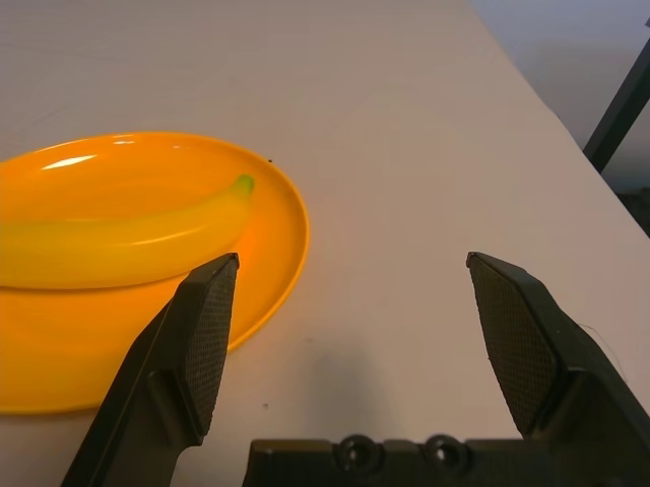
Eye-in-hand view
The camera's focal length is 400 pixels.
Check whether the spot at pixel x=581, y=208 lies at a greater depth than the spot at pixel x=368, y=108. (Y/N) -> N
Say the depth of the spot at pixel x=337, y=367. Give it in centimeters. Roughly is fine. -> Around 18cm
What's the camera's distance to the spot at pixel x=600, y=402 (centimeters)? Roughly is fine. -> Around 7cm
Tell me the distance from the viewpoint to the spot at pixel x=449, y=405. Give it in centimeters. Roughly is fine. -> Around 17cm
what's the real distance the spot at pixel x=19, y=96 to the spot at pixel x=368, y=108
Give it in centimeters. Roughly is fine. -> Around 29cm
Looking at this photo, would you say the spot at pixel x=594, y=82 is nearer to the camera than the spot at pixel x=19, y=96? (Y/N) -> N
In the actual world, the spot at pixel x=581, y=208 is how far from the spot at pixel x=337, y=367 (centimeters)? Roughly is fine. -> Around 21cm
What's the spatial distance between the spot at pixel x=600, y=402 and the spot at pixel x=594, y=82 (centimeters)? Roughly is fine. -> Around 90cm
